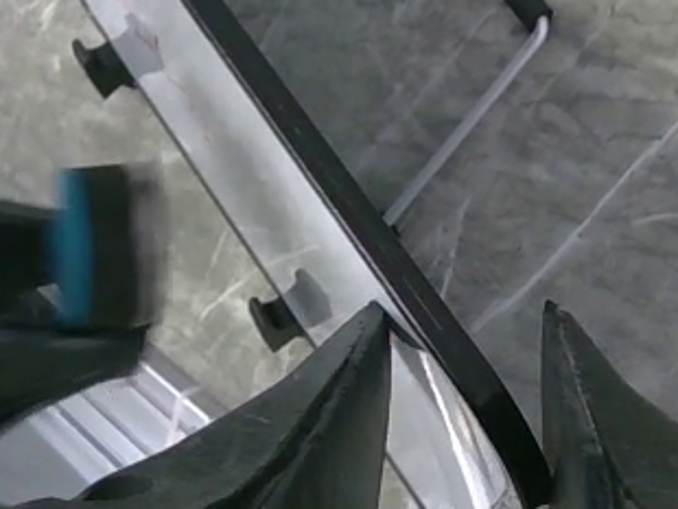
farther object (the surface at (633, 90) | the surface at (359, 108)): The surface at (359, 108).
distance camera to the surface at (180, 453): 9.0 cm.
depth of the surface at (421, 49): 31.2 cm.
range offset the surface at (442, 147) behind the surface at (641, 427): 22.4 cm.
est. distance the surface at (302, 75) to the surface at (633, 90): 14.3 cm.
